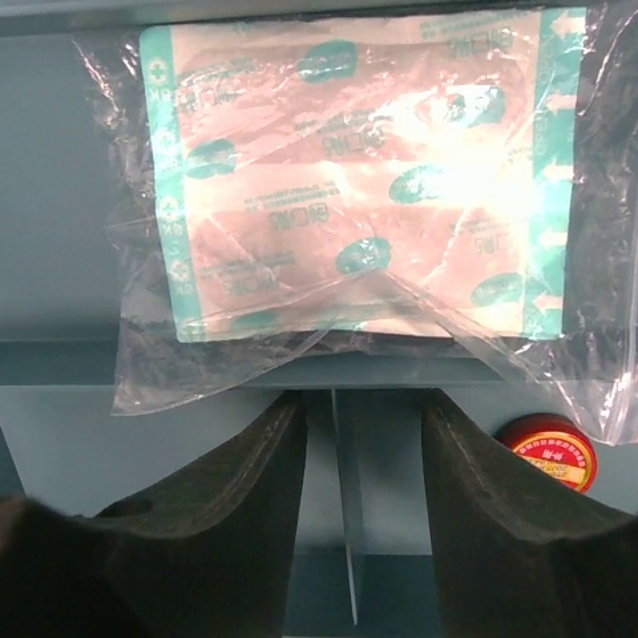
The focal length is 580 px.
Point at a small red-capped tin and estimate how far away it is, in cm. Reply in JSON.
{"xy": [542, 437], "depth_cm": 14.6}
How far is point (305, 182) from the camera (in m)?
0.122
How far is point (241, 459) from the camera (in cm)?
9.5
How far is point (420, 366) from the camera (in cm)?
13.1
